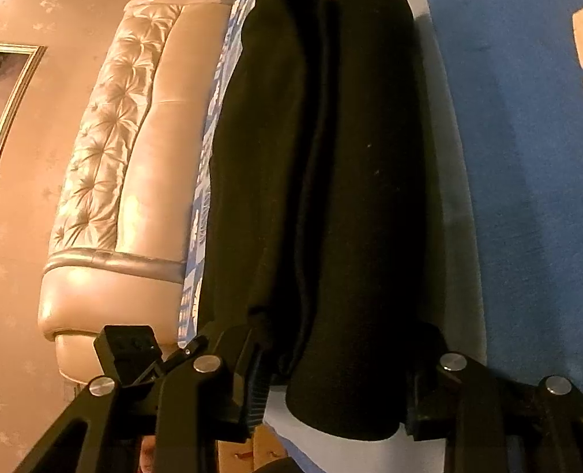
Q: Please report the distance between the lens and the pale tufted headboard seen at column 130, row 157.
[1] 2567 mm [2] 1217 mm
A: [2] 1217 mm
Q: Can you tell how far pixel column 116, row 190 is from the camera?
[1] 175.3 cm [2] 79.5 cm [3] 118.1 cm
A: [3] 118.1 cm
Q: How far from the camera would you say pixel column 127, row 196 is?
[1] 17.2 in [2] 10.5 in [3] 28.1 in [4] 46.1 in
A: [4] 46.1 in
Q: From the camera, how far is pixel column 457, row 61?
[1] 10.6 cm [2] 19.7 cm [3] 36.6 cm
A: [1] 10.6 cm
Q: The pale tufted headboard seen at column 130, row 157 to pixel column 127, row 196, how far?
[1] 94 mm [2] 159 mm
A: [2] 159 mm
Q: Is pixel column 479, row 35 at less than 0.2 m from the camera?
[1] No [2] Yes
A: [2] Yes
